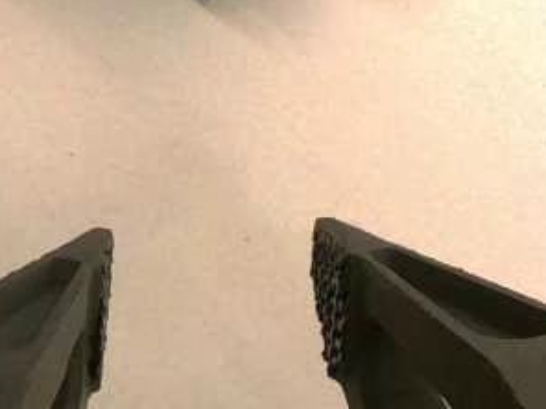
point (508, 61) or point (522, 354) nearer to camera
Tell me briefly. Point (522, 354) is nearer the lens.
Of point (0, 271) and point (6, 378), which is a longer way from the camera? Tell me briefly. That would be point (0, 271).
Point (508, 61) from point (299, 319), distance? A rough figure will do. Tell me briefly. Best guess: 15cm.
